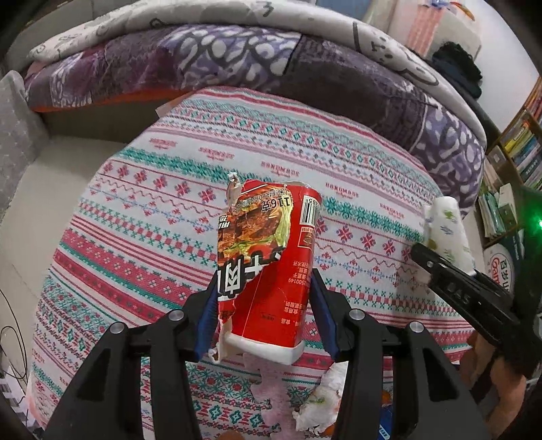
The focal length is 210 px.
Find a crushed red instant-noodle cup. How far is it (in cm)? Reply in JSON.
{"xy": [266, 233], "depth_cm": 8.8}
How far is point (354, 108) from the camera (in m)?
0.288
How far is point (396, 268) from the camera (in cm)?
19.4
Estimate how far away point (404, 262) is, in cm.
19.8
